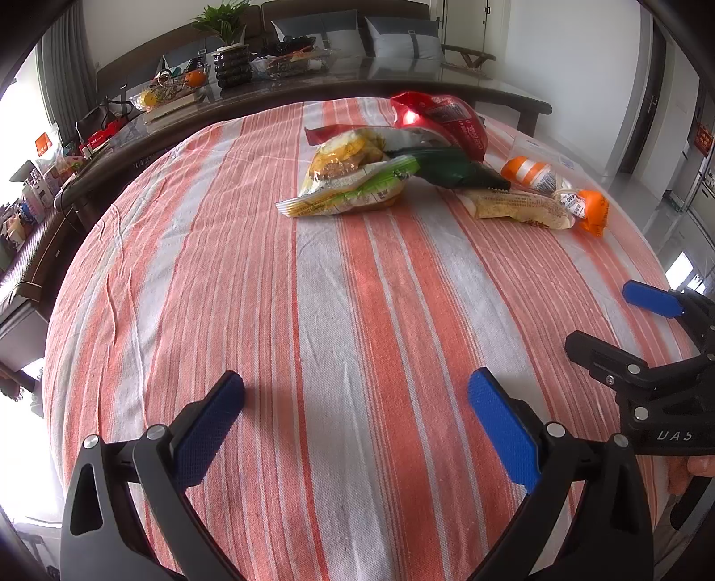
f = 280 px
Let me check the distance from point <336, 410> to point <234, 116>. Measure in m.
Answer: roughly 0.481m
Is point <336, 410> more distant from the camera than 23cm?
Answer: no
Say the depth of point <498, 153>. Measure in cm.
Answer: About 25.7cm from the camera.
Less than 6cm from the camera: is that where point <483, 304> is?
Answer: no
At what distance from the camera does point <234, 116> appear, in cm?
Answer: Maybe 35.7cm.
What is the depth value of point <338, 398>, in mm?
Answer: Depth: 107mm.
